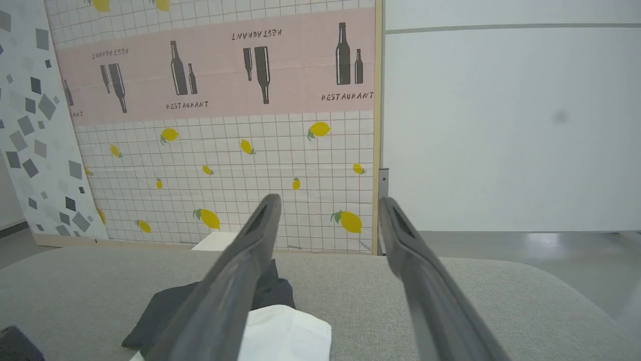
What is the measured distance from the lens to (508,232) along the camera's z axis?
107.9 centimetres

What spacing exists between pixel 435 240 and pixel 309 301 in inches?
38.15

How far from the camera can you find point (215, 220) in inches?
41.75

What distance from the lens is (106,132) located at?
3.343 feet

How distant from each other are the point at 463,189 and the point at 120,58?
147.7 centimetres

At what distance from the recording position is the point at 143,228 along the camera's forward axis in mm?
1137

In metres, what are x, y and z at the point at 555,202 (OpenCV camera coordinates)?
(1.001, 0.100, 1.013)

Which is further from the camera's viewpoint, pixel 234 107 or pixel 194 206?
pixel 194 206

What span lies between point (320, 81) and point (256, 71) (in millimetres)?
229

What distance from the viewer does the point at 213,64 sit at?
0.875 meters

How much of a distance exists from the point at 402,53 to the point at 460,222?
75.9 centimetres

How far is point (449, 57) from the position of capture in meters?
0.931

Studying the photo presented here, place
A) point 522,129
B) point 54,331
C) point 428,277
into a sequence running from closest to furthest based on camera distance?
1. point 428,277
2. point 54,331
3. point 522,129

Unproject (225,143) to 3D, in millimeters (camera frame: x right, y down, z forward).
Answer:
(-364, -137, 955)

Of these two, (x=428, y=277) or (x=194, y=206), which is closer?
(x=428, y=277)

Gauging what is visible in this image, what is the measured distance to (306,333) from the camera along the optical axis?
263 mm

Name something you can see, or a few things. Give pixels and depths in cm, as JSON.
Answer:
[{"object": "plain white wall", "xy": [501, 126], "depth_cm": 96.7}]

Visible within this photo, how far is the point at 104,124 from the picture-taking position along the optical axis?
1008 mm
